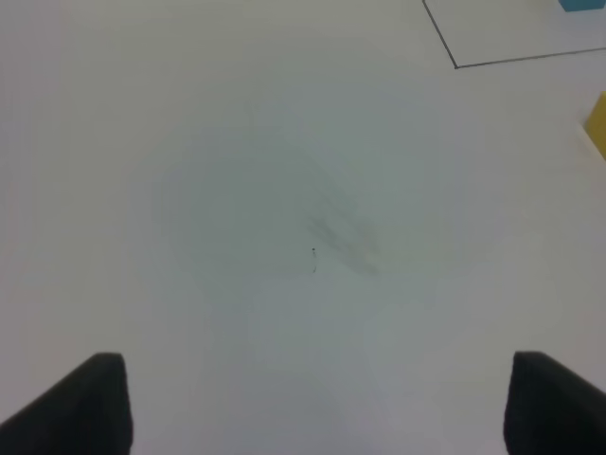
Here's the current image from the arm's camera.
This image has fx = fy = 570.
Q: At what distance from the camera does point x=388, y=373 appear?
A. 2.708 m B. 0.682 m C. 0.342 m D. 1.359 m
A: C
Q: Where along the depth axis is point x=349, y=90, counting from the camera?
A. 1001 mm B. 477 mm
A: B
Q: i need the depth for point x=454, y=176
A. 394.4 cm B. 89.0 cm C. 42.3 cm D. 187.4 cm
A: C
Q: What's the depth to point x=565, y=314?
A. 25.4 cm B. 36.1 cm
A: B
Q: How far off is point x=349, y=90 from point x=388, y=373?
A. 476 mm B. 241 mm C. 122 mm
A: B
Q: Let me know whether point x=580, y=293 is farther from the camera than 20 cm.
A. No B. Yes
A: B
